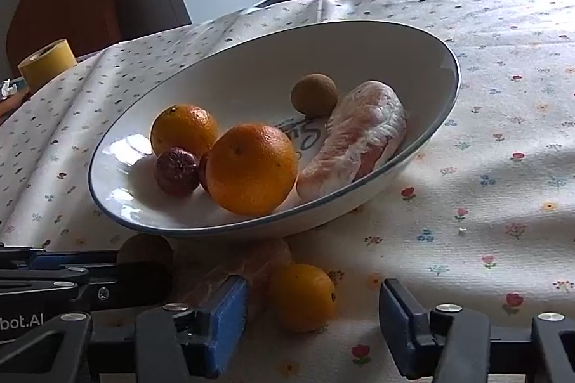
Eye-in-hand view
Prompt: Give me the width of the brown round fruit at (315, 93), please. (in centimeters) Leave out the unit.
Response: 2.9

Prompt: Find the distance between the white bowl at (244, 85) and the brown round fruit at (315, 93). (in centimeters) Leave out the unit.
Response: 7.1

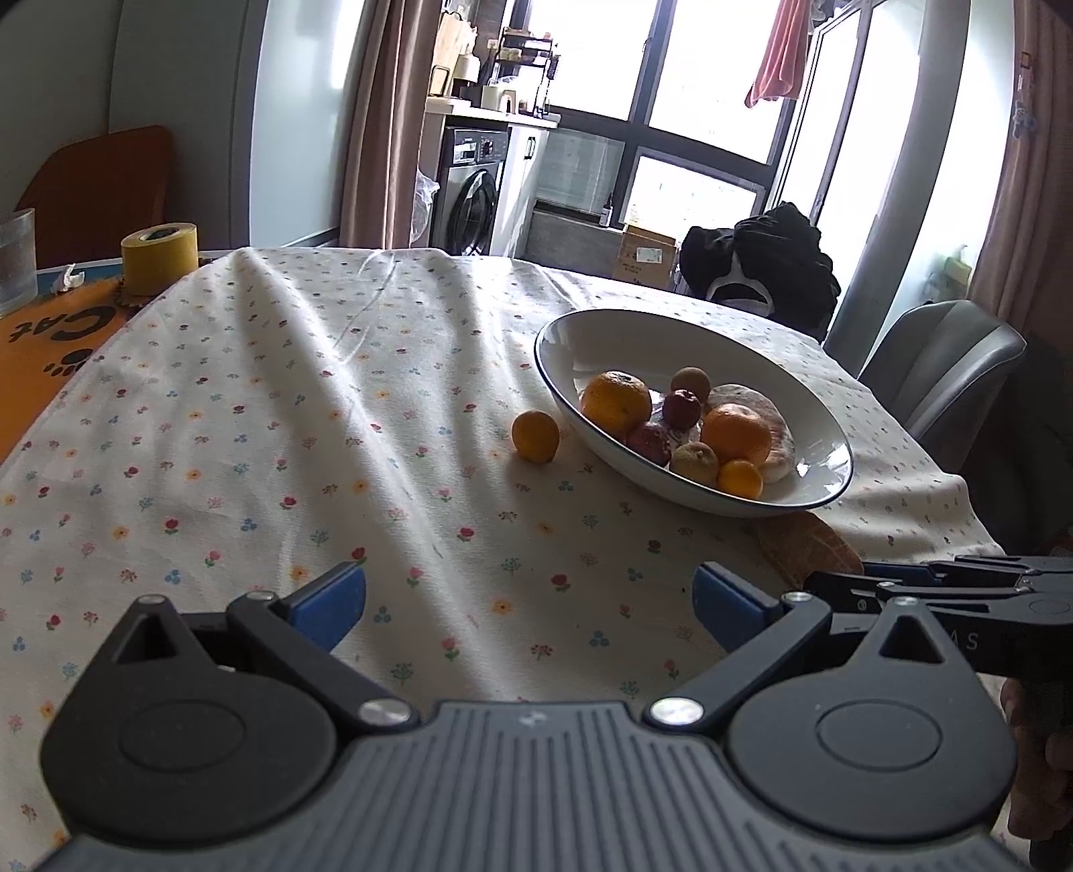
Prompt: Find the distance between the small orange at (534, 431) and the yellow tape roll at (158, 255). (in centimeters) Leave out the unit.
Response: 38.3

